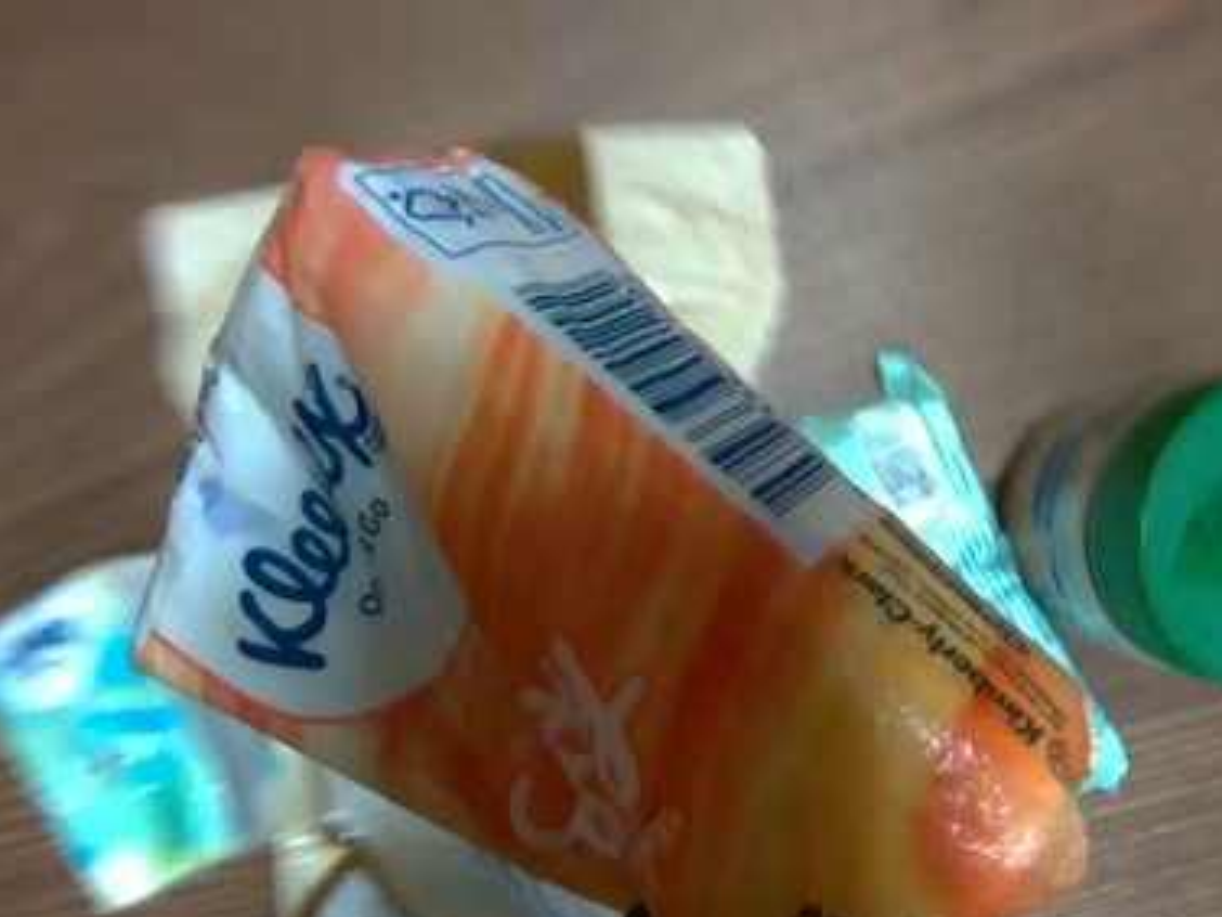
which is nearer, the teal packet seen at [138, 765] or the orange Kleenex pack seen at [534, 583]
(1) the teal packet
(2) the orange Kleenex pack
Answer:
2
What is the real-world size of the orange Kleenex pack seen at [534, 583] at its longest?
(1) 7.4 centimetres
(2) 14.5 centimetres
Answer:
1
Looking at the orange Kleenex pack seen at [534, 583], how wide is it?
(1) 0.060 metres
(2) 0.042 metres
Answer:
2
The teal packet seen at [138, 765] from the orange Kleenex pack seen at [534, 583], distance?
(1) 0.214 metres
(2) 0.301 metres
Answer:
1
